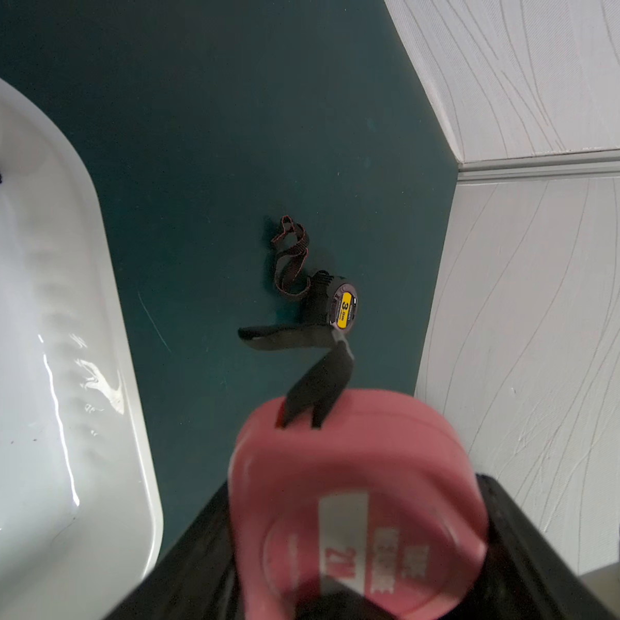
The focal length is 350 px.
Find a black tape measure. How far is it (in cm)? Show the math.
Location: (327, 295)
Endpoints: (272, 239), (349, 329)
Size in the image = sqrt((349 - 272)**2 + (329 - 239)**2) = 118 px
Actual size ~ 10.9 cm
Distance = focal length * actual size / size in the image = 350 * 10.9 / 118 = 32.3 cm
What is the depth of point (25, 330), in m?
0.175
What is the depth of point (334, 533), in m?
0.069
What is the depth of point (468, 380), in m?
0.605
